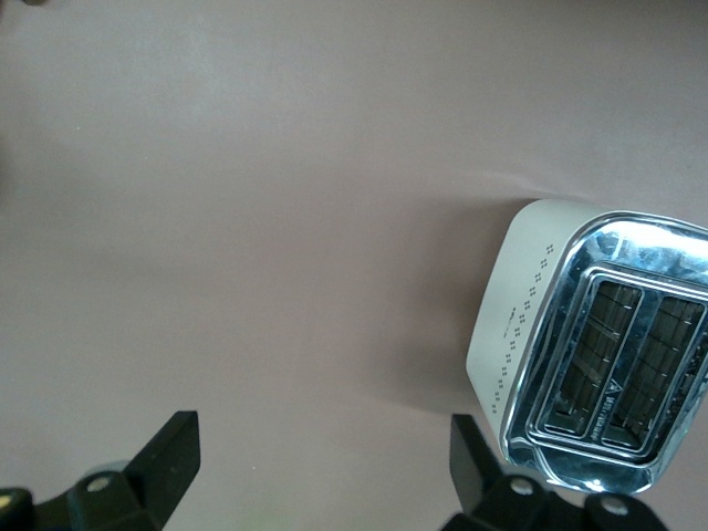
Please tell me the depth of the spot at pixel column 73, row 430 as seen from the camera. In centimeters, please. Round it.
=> Somewhere near 59 centimeters.
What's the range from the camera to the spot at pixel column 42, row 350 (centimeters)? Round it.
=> Somewhere near 57 centimeters.
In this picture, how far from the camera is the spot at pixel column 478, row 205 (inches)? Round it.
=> It's 20 inches away.
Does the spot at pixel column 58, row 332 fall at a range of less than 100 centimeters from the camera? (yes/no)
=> Yes.
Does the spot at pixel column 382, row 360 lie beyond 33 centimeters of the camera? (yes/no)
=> Yes.
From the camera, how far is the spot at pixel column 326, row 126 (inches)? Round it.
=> 19 inches from the camera.
